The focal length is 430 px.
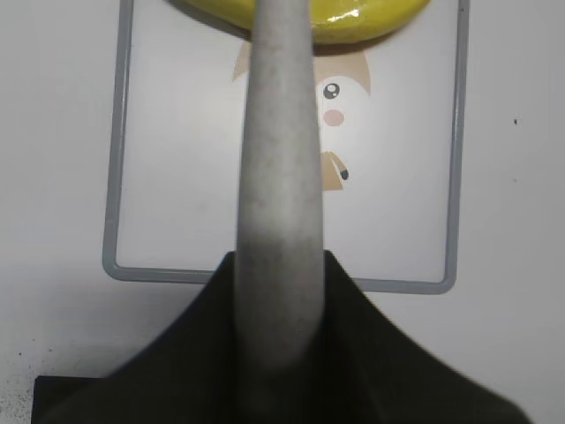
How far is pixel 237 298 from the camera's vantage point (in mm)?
88

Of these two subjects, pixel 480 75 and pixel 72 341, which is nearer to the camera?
pixel 72 341

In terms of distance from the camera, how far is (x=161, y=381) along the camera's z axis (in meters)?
0.064

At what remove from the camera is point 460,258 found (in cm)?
28.7

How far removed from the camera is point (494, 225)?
29.0 cm

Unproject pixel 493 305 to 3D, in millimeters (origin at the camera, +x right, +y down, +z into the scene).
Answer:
(138, 73, 289)

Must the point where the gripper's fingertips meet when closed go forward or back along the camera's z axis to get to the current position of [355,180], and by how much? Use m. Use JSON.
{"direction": "forward", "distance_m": 0.156}

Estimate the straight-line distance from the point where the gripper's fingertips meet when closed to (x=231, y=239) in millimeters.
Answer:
152

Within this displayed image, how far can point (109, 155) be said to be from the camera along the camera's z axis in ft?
0.867

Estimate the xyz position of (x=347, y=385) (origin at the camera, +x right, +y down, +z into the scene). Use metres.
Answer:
(0.010, 0.029, 0.068)

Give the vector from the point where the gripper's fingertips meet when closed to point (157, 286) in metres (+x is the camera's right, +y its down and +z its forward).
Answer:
(-0.077, 0.031, 0.148)

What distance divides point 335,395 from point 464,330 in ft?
0.782

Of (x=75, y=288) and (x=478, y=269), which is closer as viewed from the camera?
(x=75, y=288)

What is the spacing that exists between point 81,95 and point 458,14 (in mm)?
244

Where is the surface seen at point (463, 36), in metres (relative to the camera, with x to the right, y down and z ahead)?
(0.116, -0.103, 0.284)

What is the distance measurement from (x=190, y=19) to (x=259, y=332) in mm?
236

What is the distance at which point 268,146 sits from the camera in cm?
8.4

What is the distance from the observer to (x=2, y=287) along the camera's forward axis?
10.26 inches

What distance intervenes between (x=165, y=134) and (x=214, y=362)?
216mm

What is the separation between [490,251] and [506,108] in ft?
0.314

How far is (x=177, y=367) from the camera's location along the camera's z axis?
0.224ft

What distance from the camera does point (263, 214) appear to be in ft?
0.270

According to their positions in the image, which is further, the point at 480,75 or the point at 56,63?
the point at 480,75

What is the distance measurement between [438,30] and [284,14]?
0.748 ft

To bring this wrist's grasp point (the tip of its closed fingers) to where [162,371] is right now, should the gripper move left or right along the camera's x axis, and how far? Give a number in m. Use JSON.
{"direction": "left", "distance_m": 0.017}
